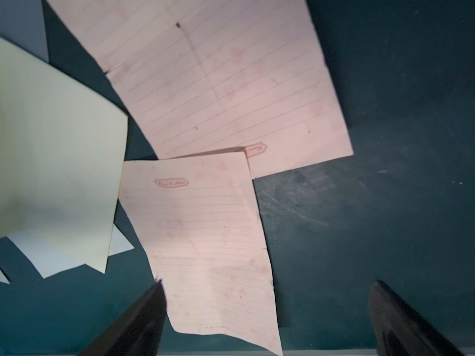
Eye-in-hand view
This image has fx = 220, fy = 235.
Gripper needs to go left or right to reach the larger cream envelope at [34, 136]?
Left

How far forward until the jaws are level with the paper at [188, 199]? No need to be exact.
10 cm

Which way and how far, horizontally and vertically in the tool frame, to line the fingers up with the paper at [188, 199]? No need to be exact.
Left: 7 cm, then down: 2 cm

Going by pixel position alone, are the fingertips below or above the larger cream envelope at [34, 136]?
Below

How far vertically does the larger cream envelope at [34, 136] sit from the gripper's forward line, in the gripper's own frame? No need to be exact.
Up: 2 cm

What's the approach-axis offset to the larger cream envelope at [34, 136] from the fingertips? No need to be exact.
13 cm

